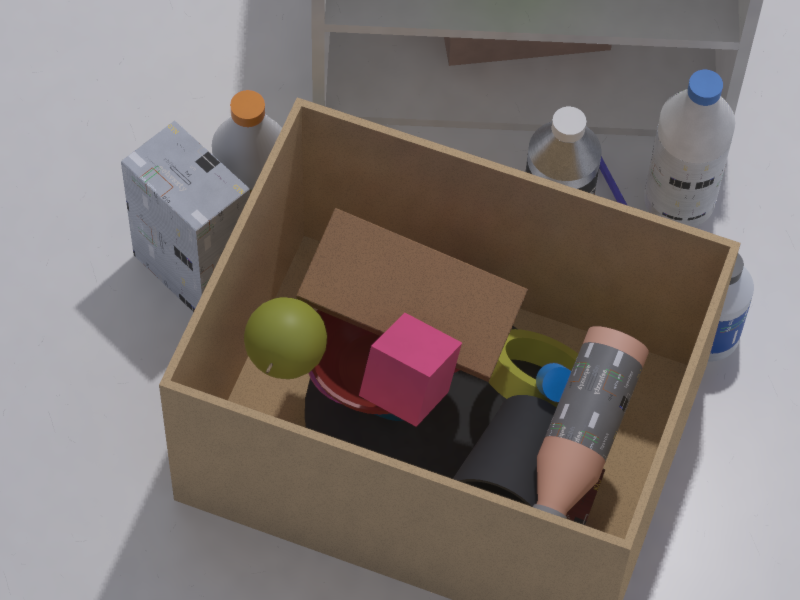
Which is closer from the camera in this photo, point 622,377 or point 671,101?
point 622,377

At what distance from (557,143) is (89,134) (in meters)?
0.466

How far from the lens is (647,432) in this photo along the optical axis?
223.9 centimetres

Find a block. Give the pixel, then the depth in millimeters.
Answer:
[410,369], 2019 millimeters

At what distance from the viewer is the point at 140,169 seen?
2174 mm

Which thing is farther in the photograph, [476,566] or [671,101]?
[671,101]

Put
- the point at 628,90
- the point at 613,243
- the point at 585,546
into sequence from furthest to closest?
the point at 628,90, the point at 613,243, the point at 585,546

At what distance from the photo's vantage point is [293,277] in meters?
2.310

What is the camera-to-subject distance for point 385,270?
2090 millimetres

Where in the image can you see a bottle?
(587, 418)

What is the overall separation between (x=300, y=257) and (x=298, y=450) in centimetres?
34.5

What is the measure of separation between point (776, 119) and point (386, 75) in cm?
38.0

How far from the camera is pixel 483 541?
2.033m

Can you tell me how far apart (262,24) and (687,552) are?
2.238 feet

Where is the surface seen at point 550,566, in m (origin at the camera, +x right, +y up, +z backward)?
(0.122, -0.217, -2.026)

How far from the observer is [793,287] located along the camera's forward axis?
2.321 metres

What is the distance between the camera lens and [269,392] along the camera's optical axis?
2250 millimetres

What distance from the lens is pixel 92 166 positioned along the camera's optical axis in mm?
2368

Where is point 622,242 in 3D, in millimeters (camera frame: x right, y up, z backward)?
(191, 49, -2139)
